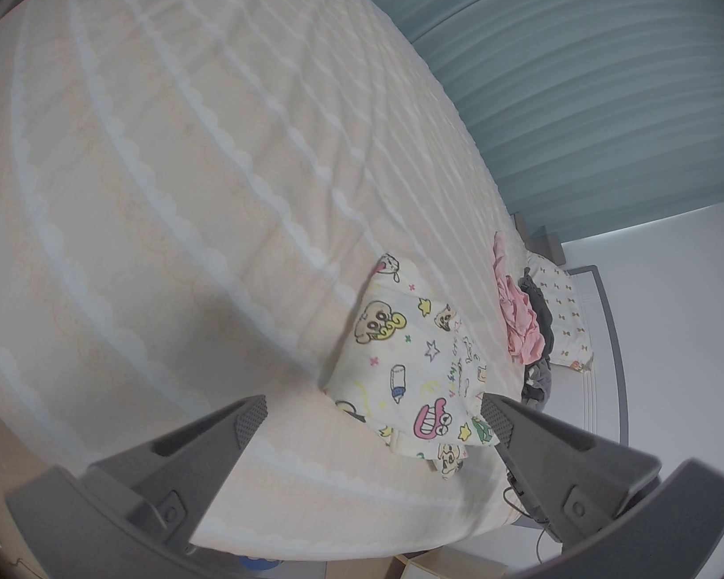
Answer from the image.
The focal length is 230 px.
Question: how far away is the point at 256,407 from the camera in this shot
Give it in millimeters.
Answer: 83mm

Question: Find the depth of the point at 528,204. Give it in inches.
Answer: 53in

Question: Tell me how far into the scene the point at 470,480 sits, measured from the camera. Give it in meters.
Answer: 0.34m

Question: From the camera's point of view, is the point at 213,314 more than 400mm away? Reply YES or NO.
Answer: NO

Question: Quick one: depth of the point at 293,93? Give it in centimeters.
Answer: 22cm

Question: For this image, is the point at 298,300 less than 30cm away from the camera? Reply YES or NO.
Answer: YES

